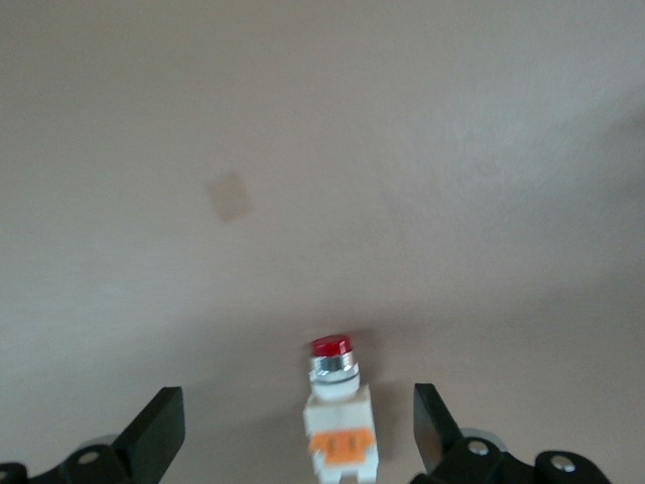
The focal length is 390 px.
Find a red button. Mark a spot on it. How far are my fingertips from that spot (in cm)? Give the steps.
Where the fingertips would meet: pixel (301, 394), depth ≈ 16.4 cm
Red button: pixel (335, 345), depth ≈ 22.5 cm
Ahead = object depth - fingertip depth = 22.5 - 16.4 = 6.1 cm
Right of the fingertips ≈ 1.6 cm
Down from the fingertips ≈ -0.5 cm
Straight-line distance = sqrt(ahead^2 + right^2 + down^2) = sqrt(6.1^2 + 1.6^2 + (-0.5)^2) = 6.3 cm
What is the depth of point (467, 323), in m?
0.24
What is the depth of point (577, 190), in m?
0.23
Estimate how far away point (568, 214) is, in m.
0.23
